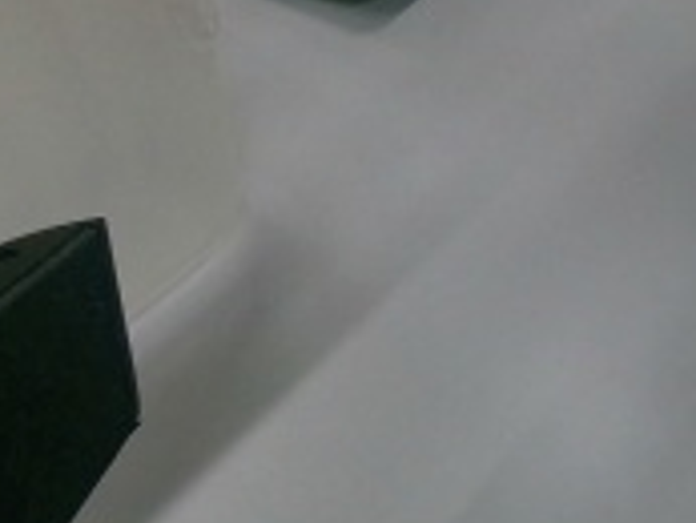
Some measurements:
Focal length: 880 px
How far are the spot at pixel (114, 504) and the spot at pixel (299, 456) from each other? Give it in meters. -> 0.034 m
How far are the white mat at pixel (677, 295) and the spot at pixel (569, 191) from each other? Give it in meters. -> 0.038 m
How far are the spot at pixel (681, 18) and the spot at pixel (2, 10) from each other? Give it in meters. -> 0.181 m
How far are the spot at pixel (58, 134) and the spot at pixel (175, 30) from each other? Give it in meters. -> 0.026 m
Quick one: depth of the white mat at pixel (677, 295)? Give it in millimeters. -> 176 mm
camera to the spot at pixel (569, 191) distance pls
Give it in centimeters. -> 20.0 cm
